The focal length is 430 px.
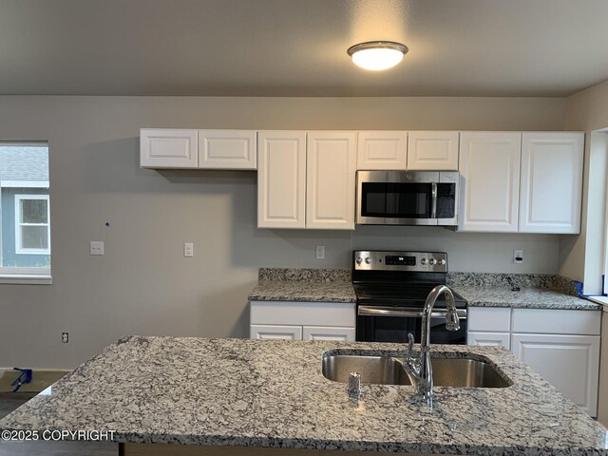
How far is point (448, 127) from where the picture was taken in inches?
137

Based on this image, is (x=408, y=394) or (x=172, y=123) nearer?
(x=408, y=394)

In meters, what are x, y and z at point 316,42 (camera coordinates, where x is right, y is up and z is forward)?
(0.07, 0.98, 2.28)

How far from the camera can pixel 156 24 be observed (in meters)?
2.08

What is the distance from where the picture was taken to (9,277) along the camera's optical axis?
367cm

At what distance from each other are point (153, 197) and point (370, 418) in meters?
2.91

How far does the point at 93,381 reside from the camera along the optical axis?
58.8 inches

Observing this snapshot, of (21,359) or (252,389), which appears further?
(21,359)

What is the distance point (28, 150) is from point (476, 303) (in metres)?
3.80

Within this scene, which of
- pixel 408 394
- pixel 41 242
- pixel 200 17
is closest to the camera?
pixel 408 394

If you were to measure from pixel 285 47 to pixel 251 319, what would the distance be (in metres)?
1.81

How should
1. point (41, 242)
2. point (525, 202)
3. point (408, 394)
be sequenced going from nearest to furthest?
point (408, 394) < point (525, 202) < point (41, 242)

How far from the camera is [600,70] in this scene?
107 inches

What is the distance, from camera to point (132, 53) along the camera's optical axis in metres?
2.53

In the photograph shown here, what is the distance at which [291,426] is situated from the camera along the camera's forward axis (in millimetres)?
1195

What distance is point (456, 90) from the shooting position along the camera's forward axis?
10.7 ft

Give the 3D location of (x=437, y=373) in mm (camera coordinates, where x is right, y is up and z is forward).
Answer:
(557, -609, 1812)

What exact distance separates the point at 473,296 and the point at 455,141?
3.73ft

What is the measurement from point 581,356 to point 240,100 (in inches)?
123

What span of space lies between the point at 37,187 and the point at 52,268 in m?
0.72

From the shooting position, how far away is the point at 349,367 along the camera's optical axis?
1.81m

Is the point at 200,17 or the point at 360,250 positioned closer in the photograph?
the point at 200,17

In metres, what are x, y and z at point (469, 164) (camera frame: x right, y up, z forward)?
(1.22, 0.47, 3.19)
